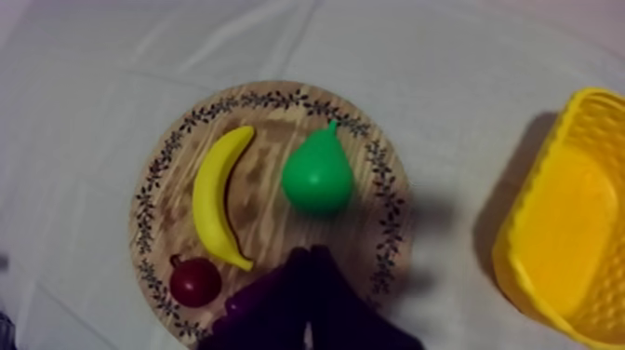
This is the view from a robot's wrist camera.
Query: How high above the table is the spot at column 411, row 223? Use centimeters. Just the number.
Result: 1.7
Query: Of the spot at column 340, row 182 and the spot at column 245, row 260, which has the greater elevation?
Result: spot at column 340, row 182
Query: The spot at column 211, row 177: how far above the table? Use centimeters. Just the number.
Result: 3.5
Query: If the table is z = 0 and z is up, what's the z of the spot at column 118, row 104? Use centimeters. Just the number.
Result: 0.0
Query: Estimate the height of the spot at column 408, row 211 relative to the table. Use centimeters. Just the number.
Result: 1.7
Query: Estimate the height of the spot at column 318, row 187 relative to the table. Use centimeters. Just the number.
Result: 4.9
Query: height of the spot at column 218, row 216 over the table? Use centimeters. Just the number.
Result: 3.0
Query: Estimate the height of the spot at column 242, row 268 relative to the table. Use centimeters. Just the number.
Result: 1.5
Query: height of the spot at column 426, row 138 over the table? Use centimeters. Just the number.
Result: 0.0
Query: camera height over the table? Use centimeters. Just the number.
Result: 35.0
